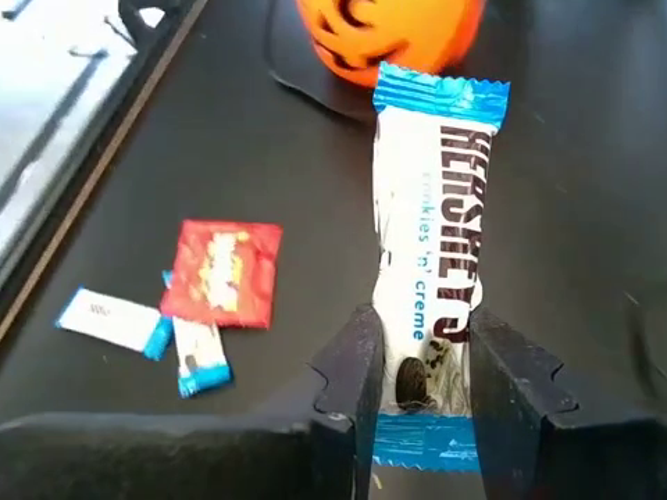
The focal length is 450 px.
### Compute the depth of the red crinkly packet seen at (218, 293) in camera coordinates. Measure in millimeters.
317 mm

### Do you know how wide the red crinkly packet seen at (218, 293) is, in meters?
0.078 m

